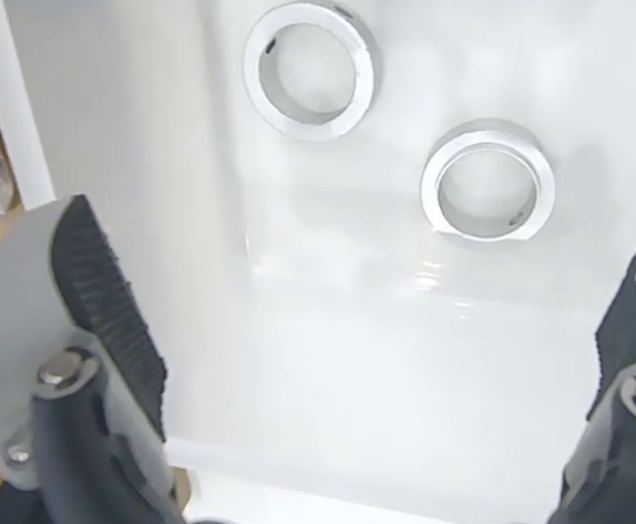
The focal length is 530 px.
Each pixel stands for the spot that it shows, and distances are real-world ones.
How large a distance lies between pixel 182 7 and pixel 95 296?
146 millimetres

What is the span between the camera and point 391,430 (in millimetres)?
289

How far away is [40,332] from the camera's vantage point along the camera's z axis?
89 mm

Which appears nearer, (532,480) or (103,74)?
(103,74)

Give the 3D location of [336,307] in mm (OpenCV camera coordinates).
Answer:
(9, 21, 255)

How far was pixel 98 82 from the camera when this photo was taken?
21.2 cm

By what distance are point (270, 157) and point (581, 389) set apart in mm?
175

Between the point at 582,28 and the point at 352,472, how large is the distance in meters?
0.261

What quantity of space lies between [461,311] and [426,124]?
0.287 feet

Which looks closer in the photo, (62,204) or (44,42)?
(62,204)

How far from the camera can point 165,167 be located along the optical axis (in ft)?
0.799

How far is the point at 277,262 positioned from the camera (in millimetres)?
251

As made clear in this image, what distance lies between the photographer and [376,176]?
8.44 inches

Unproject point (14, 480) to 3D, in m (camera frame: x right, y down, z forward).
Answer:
(-0.044, 0.032, 0.081)

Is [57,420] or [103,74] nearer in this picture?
[57,420]

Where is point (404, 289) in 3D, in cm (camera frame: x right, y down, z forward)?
(3.9, 1.2, 23.9)

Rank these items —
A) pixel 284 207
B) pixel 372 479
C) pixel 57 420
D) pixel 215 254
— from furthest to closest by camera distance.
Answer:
pixel 372 479 → pixel 215 254 → pixel 284 207 → pixel 57 420

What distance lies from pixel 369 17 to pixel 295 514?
1.014 ft

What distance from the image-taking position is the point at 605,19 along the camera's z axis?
0.161 metres

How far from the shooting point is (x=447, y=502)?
0.308 m

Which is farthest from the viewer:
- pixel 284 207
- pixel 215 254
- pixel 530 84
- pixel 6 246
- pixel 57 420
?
pixel 215 254

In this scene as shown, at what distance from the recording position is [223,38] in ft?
0.668

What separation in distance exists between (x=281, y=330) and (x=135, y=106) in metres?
0.126
